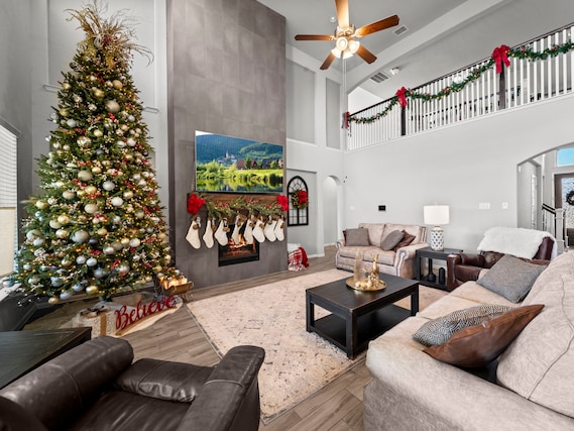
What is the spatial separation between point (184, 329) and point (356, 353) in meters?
1.73

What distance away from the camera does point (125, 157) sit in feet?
9.16

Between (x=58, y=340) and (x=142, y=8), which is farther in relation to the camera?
(x=142, y=8)

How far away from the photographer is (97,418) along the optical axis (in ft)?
3.44

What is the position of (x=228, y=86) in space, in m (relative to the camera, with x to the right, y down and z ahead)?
(-0.97, -2.18, 4.36)

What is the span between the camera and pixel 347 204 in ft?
22.6

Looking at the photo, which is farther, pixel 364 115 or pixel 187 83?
pixel 364 115

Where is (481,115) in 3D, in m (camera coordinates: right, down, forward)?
(3.50, -1.79, 4.38)

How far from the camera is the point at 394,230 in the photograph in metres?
4.51

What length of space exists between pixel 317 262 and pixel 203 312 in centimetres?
307

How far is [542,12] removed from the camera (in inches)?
180

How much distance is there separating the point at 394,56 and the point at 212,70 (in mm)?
4303

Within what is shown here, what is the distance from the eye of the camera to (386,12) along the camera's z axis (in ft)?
16.3

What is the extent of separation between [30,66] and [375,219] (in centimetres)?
638

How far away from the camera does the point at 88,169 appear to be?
2.60 meters

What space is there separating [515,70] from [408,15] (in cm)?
229

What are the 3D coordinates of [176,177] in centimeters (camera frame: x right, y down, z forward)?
(-162, -57, 384)

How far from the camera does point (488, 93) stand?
4389 mm

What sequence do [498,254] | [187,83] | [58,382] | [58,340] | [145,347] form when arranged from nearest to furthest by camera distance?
[58,382] < [58,340] < [145,347] < [498,254] < [187,83]

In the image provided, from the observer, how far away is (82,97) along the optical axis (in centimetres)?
270

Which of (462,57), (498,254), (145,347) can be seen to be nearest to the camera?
(145,347)

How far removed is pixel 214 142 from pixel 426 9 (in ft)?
16.0
